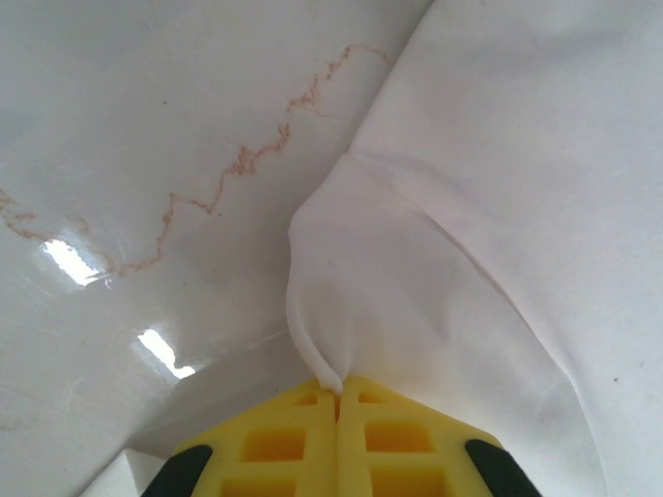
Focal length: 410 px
> Please tell me the depth of the surface at (596,443) as seen from the camera. In meters, please. A rough figure will do. Format: JSON
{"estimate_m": 0.15}
> Find the distance between the surface at (596,443) and the surface at (523,171). In meters, please. A rough figure will do. Format: JSON
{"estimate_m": 0.11}
> what depth is the surface at (425,283) at
In meters, please. A rough figure will do. Format: JSON
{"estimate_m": 0.12}
> What's the straight distance from the surface at (178,242) over to the surface at (67,197) (meters)? A rough figure will do. Format: JSON
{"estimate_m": 0.03}
> Tell me how far it is between the surface at (185,417) and the surface at (81,172). In meters, please. A rough figure will do. Format: JSON
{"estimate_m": 0.07}
> Could you check if the surface at (185,417) is closer to the camera than 0.06m? Format: JSON
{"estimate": false}
> How far back from the lens is the surface at (523,171) (meters)? A rough figure will do. Format: JSON
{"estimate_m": 0.12}
